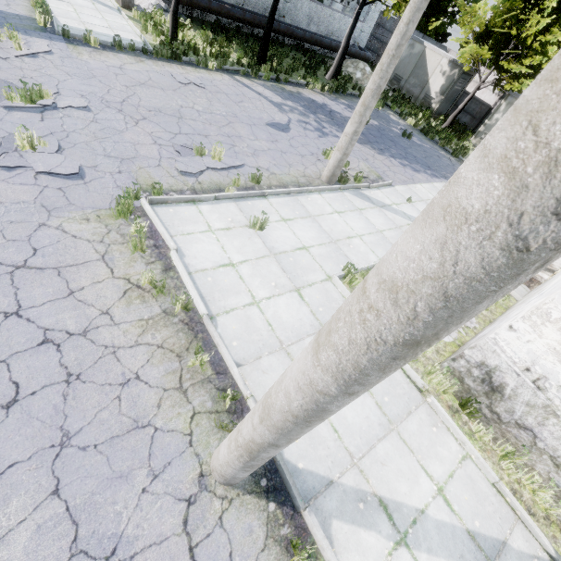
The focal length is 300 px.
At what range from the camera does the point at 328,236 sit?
307 inches

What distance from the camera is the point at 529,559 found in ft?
14.1

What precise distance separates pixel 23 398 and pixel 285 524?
3.48 metres

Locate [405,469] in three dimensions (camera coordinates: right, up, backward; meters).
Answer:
(1.90, -2.88, -4.53)

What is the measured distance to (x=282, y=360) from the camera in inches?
197

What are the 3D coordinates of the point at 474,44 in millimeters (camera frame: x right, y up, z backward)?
(11424, 13887, -17363)

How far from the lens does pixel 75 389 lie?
3.76 metres

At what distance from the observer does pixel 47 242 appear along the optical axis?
494cm

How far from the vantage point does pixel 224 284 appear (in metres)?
5.63

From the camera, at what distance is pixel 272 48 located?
18.9 meters

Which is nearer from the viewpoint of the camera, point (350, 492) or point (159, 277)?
point (350, 492)

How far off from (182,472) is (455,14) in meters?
39.8

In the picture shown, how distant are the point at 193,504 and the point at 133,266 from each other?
370 centimetres

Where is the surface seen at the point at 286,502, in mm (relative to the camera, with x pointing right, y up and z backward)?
(75, -2798, -3759)

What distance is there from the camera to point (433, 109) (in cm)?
2224

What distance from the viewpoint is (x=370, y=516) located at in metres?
3.98

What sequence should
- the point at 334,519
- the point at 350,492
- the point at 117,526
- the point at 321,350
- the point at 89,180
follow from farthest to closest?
the point at 89,180 > the point at 350,492 > the point at 334,519 > the point at 117,526 > the point at 321,350

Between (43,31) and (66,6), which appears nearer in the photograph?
(43,31)

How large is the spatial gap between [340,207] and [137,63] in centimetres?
920

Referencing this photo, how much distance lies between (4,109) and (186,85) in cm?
608

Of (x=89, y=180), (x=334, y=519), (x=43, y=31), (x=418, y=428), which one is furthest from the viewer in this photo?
(x=43, y=31)

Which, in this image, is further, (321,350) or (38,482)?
(38,482)

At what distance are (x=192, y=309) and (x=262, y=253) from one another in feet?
7.28
